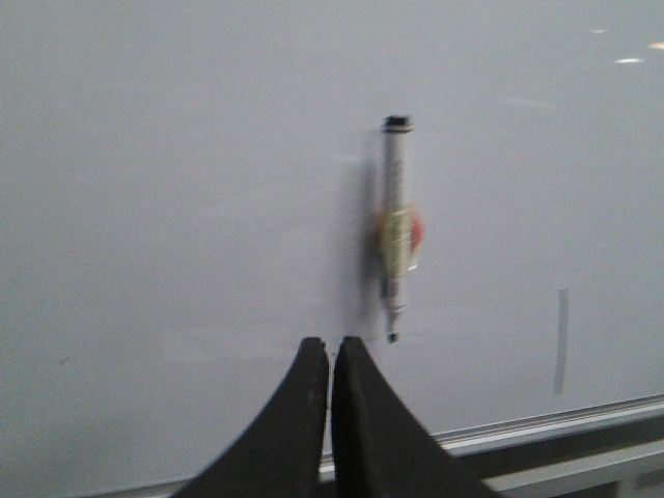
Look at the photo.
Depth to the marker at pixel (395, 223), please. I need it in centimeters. Estimated at 29 centimeters.
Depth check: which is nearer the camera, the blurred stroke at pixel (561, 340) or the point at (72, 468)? Closer: the point at (72, 468)
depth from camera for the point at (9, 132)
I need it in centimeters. About 23 centimeters from the camera.
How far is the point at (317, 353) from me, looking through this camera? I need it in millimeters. I'd say 102 millimeters.
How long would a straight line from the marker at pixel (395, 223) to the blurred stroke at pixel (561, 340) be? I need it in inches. Looks like 7 inches.
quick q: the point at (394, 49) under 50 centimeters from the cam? yes
